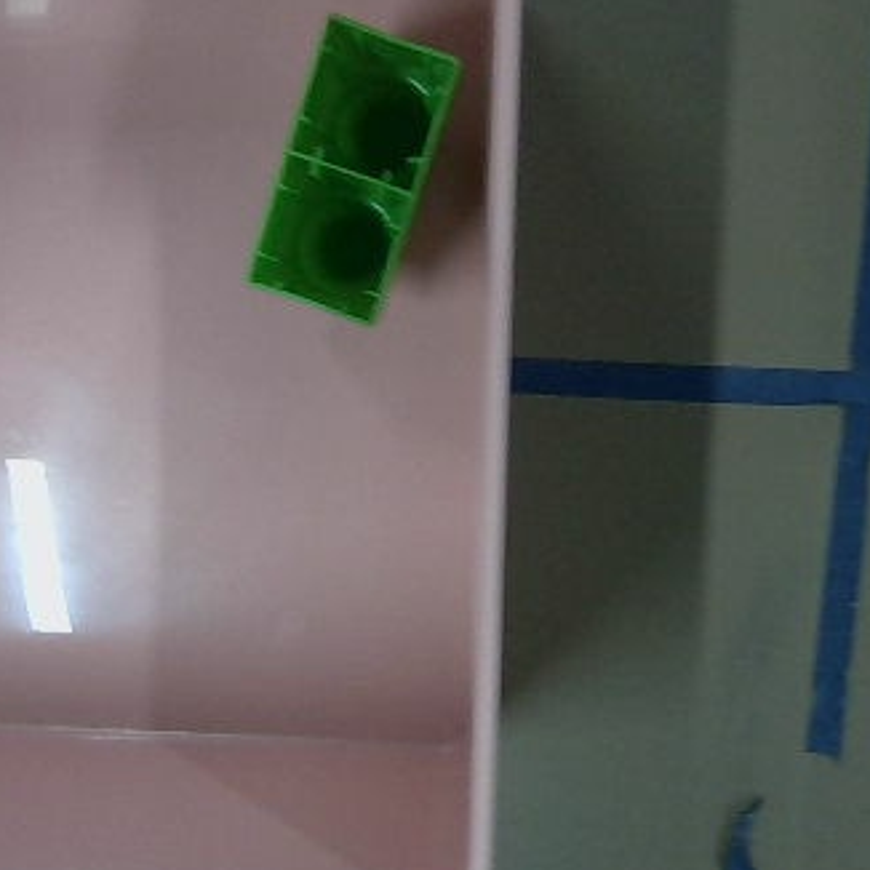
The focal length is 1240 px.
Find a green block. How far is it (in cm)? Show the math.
Position in the image: (380, 94)
Opposite edges: (310, 302), (397, 41)
Span in pixels = √((397 - 310)² + (302 - 41)²) = 275 px
True span ≈ 6.4 cm
Distance from the camera = focal length · true span / span in pixels = 1240 · 6.4 / 275 = 28.9 cm
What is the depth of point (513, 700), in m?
0.36
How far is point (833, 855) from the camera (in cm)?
35.5
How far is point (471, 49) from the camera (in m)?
0.33
